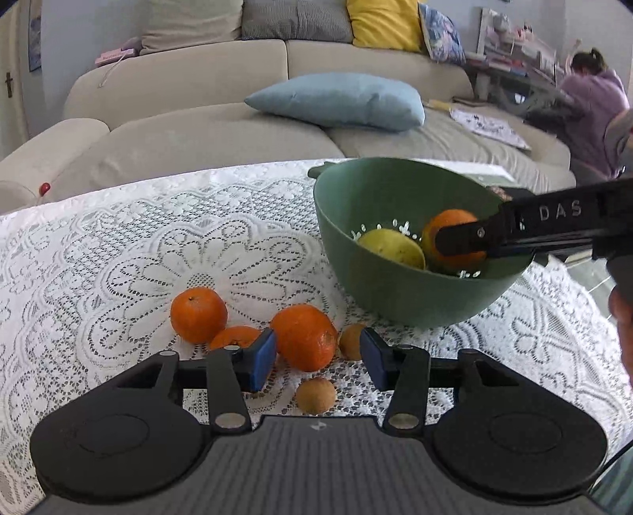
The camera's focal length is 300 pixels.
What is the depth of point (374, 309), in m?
0.215
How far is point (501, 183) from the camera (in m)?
0.518
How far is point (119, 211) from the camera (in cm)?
35.2
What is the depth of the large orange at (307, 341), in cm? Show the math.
Actual size ≈ 4.5 cm
Endpoints: (297, 304), (316, 371)
Apparent size = √((316 − 297)² + (371 − 304)²) = 70 px
Distance from the camera = focal length × actual size ÷ apparent size = 300 × 4.5 ÷ 70 = 19.3 cm
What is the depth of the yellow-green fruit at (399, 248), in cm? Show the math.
Actual size ≈ 5.2 cm
Endpoints: (364, 233), (425, 260)
Apparent size = √((425 − 364)² + (260 − 233)²) = 67 px
Distance from the camera = focal length × actual size ÷ apparent size = 300 × 5.2 ÷ 67 = 23.3 cm
